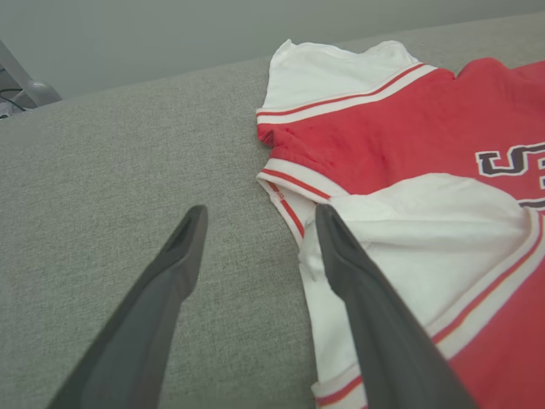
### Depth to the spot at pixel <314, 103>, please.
224 mm from the camera.

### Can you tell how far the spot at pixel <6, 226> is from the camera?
Close to 181 mm.

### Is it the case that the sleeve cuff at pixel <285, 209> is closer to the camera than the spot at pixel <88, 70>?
yes

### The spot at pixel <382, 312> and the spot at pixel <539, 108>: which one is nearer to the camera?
The spot at pixel <382, 312>.

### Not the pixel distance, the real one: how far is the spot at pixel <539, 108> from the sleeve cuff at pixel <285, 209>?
~223 mm

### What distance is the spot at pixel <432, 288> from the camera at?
That's 153 mm.

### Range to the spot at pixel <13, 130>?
It's 238 mm away.

